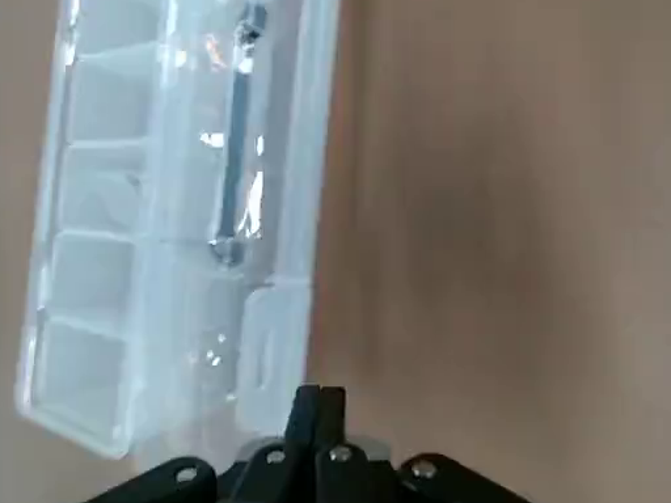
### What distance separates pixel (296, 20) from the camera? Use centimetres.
29.3 cm.

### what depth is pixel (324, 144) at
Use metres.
0.304 m.

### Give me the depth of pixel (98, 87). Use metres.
0.335 m.

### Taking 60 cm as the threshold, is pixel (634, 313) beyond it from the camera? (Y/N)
N.

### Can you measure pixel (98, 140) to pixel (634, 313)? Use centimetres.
32.1 cm.

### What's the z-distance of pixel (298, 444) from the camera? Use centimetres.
11.9 cm.

